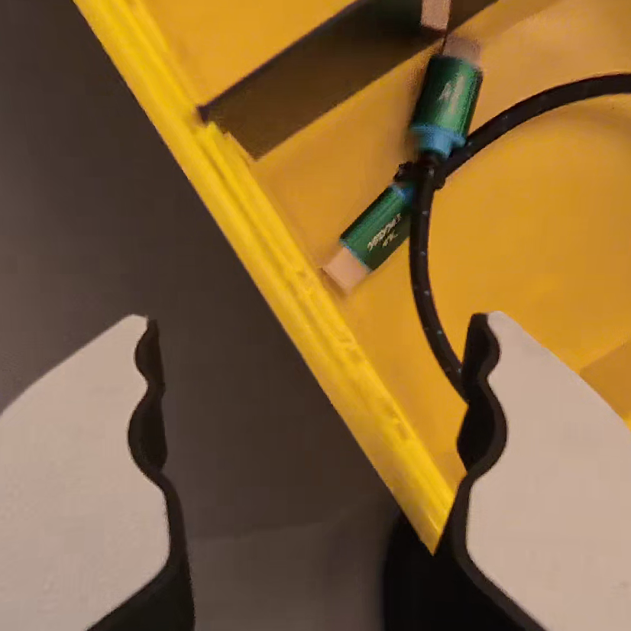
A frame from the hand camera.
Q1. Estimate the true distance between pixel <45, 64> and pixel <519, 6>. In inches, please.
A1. Just about 6.6 in.

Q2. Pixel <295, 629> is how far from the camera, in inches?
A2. I'd say 9.4 in.

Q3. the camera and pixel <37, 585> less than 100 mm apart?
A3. yep

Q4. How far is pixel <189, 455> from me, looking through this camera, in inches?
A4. It's 9.2 in away.

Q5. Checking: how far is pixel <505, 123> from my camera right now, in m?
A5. Looks like 0.214 m.

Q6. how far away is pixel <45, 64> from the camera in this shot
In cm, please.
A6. 22.8 cm or so.

